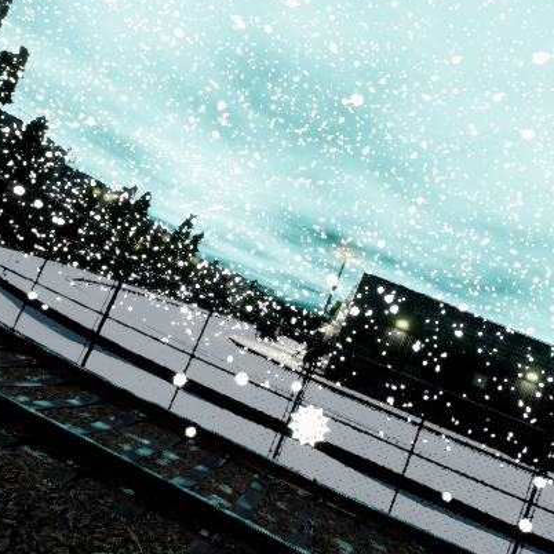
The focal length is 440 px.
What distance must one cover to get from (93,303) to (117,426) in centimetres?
1418

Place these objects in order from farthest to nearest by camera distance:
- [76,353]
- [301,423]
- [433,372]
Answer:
[433,372] > [76,353] > [301,423]

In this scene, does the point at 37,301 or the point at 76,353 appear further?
the point at 37,301

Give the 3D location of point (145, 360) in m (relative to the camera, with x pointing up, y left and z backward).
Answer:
(-2.09, 3.17, -11.02)

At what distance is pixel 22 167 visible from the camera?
53.3m

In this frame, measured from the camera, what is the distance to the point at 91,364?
900 cm

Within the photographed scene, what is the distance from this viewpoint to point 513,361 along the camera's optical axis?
2908cm

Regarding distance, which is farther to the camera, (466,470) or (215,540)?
(466,470)

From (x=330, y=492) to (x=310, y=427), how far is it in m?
4.11

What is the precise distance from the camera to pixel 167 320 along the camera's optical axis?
2959cm

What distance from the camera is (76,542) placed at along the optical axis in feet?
10.5

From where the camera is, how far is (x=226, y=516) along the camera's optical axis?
379cm

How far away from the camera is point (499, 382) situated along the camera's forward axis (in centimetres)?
2881

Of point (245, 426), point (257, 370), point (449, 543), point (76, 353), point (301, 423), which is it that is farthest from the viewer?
point (257, 370)

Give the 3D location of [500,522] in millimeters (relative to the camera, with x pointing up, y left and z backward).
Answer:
(-5077, -4611, -8533)

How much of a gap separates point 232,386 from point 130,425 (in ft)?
19.8

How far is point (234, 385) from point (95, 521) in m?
8.82

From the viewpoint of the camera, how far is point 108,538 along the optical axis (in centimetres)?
332

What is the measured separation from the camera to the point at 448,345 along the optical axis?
2950cm

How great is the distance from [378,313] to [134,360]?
71.9 ft

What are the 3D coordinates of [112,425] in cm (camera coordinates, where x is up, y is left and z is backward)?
(-187, 203, -563)

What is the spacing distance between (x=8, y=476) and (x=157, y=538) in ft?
4.28

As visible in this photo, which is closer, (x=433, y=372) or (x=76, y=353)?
(x=76, y=353)
